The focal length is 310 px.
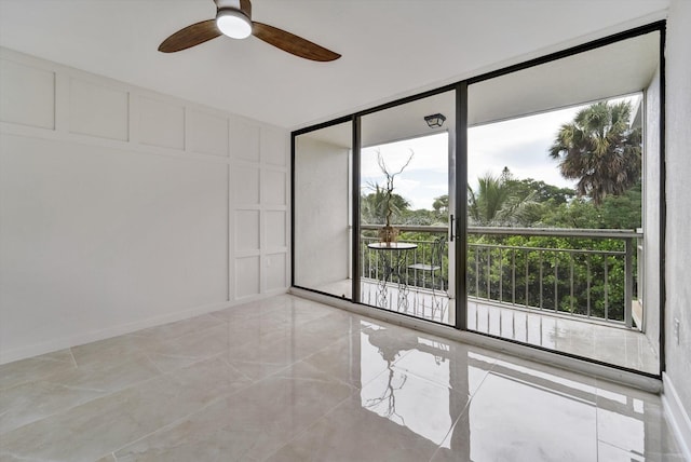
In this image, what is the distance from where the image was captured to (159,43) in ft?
7.67

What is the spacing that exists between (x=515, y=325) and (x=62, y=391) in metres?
3.87

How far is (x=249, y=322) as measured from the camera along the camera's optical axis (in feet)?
11.1

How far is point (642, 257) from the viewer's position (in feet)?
9.56

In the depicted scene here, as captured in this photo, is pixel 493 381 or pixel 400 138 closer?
pixel 493 381

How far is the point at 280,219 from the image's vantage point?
14.8 ft

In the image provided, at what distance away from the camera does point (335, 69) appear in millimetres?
2721

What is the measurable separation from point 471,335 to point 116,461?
2.60 metres

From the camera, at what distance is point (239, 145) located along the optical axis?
3971 mm

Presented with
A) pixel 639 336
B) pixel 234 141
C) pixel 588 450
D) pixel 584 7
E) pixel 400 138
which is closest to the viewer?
pixel 588 450

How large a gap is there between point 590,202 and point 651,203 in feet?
1.55

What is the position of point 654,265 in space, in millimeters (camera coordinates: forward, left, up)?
(2531, -2516, -277)

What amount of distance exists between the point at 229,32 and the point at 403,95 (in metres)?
1.97

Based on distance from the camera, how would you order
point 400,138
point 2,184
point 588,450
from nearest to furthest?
point 588,450 < point 2,184 < point 400,138

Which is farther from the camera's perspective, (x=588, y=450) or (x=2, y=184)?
(x=2, y=184)

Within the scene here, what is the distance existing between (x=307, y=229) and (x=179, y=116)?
2.35 meters

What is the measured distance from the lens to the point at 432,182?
14.2ft

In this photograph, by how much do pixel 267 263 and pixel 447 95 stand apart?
306 centimetres

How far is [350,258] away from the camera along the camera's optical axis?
19.1 ft

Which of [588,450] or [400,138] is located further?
[400,138]

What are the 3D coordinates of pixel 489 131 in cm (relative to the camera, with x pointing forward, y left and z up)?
(375, -174, 120)

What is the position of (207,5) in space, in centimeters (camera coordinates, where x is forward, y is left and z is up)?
(191, 84, 138)

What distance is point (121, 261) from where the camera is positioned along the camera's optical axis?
299 cm
